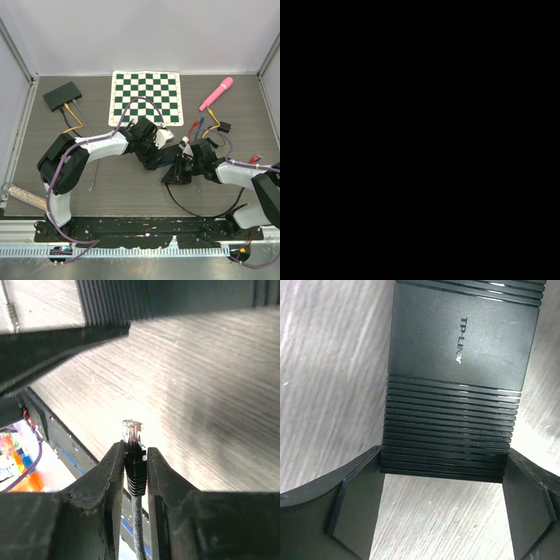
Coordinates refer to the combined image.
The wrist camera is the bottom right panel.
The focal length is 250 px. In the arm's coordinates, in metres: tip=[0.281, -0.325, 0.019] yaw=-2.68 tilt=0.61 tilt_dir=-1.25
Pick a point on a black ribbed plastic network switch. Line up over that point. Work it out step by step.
Black ribbed plastic network switch: pixel (462, 344)
Going straight down, the gripper lands at: (440, 451)
Offset right in the picture: about 0.009 m
Offset up in the picture: about 0.060 m
Picture right, in the arm's axes = (cos(yaw), sin(yaw)) = (cos(-2.68), sin(-2.68)) = (-0.895, -0.445)
Picture up, in the arm's axes = (-sin(yaw), cos(yaw)) = (0.445, -0.895)
Move = offset right * picture right + offset up * picture up = 0.009 * (-0.895, -0.445) + 0.060 * (0.445, -0.895) = (0.019, -0.058) m
Target = tip + move = (0.281, -0.325) + (0.019, -0.058) = (0.300, -0.383) m
Length of the move = sqrt(0.019^2 + (-0.058)^2) = 0.061 m
Lined up already (within 0.02 m)? 0.061 >= 0.02, so no
